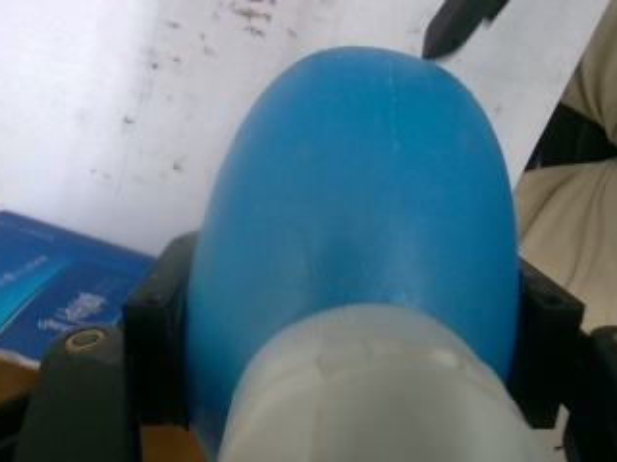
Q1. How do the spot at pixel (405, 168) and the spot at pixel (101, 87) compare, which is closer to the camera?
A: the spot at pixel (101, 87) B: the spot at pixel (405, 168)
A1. B

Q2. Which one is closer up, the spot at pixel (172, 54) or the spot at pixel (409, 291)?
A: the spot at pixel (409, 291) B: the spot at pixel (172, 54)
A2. A

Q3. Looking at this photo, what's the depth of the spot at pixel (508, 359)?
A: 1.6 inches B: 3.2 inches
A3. B

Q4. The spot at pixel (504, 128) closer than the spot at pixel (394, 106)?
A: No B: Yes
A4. A

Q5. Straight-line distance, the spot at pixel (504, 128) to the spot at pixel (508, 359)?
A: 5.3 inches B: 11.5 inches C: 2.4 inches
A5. B

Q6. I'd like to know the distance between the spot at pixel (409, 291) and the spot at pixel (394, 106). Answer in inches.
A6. 1.4 inches

